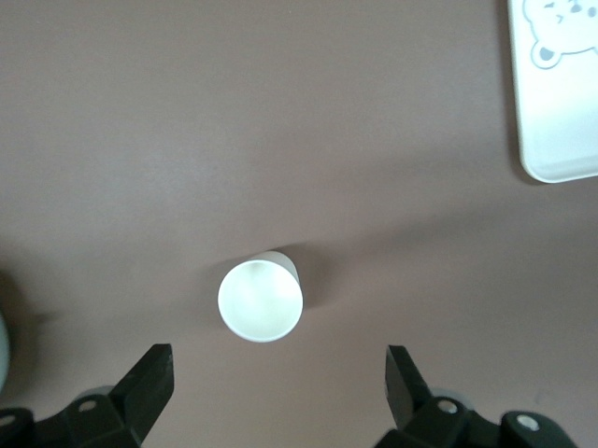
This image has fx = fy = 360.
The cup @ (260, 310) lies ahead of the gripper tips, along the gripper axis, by 19.4 centimetres.
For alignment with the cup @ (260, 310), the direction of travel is left.
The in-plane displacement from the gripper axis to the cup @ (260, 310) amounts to 3.2 centimetres to the left and 3.7 centimetres down.
